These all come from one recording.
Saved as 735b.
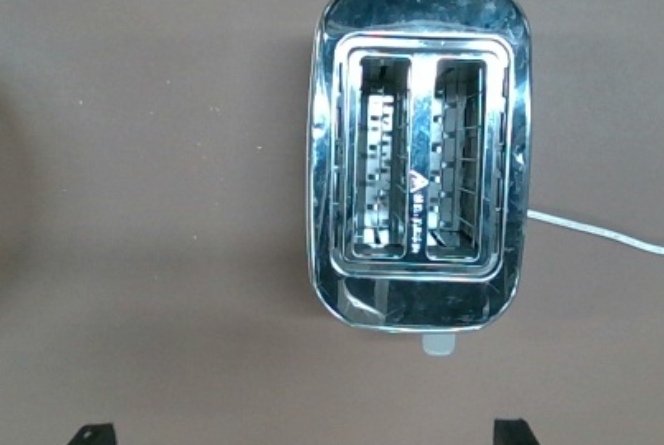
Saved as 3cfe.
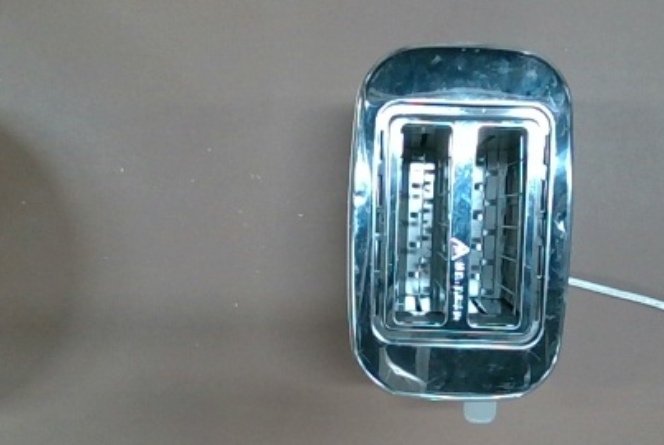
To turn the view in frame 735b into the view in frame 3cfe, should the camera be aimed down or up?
up
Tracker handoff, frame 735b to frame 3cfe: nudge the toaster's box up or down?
down
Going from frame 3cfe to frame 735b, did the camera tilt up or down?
down
